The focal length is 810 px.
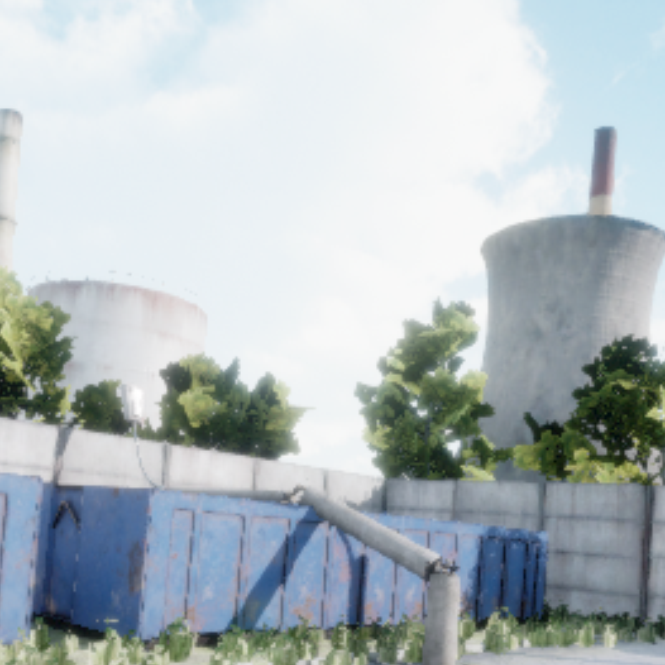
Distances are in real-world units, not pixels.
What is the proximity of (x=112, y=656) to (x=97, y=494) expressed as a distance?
3069 mm

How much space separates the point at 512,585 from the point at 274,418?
424 inches

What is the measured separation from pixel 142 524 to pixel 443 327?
18966mm

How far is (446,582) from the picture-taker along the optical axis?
11423 mm

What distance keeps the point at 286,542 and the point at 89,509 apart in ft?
10.5

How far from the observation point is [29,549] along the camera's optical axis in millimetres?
9579

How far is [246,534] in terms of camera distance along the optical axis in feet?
39.8

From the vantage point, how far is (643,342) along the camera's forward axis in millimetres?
27013

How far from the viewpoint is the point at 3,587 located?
30.4ft

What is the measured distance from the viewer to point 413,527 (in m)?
15.3

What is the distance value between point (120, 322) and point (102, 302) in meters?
1.77

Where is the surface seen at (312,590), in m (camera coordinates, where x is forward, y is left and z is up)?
(13.13, 0.35, -4.42)

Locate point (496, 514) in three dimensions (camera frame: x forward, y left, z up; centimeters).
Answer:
(2318, -474, -543)

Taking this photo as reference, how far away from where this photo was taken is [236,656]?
988 cm

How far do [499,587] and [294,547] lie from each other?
6692mm

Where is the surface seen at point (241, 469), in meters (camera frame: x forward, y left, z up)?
(21.61, 2.50, -3.84)

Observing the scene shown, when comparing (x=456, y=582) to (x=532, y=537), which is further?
(x=532, y=537)

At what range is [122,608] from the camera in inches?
424

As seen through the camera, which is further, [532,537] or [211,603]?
[532,537]

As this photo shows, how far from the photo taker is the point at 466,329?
2916cm
